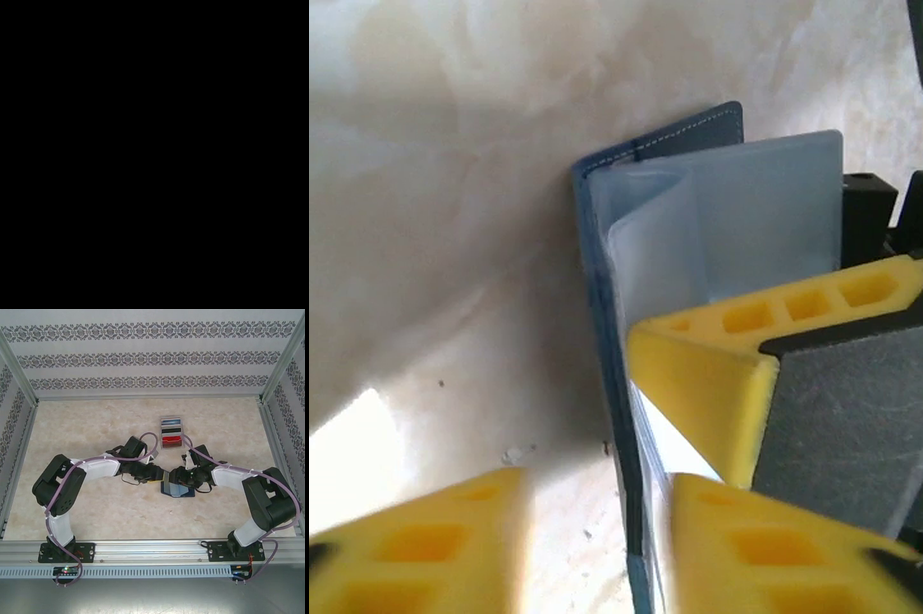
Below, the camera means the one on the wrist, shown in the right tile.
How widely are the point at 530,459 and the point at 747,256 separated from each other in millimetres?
86

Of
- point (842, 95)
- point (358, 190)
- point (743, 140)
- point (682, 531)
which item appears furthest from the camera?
point (842, 95)

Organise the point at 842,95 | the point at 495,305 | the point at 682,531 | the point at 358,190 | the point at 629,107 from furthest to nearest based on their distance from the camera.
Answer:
the point at 842,95, the point at 629,107, the point at 495,305, the point at 358,190, the point at 682,531

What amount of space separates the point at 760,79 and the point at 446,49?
140mm

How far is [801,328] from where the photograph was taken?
3.78 inches

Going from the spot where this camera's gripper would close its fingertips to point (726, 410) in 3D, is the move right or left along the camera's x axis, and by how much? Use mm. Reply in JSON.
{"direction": "right", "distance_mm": 25}

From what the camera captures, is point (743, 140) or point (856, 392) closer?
point (856, 392)

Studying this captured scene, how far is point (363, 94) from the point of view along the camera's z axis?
0.093 meters

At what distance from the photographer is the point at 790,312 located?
105mm

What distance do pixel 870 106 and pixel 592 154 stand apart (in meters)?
0.243

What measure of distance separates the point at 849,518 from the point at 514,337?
88 millimetres

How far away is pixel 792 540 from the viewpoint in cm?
6.9

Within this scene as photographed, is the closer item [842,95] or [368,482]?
[368,482]

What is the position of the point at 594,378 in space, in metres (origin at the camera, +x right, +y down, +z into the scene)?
(-0.007, 0.023, 0.161)

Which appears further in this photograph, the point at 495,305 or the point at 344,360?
the point at 495,305

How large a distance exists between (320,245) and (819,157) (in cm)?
12.5

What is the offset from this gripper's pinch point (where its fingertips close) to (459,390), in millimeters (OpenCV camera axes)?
(-35, -14, 29)

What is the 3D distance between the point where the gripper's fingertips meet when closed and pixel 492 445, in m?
0.051

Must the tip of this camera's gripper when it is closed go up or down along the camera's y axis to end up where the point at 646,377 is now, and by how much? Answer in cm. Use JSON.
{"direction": "up", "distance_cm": 1.9}

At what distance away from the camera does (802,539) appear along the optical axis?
0.068 metres

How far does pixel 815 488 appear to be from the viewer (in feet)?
0.343

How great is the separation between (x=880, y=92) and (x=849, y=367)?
0.954 feet

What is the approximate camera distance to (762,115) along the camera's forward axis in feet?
0.685

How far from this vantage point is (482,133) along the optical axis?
11.4cm

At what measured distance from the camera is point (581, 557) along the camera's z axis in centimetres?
17.5

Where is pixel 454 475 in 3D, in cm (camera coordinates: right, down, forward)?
(-4.1, 4.3, 12.6)

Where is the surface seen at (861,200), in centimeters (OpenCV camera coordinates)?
(7.0, -3.0, 14.6)
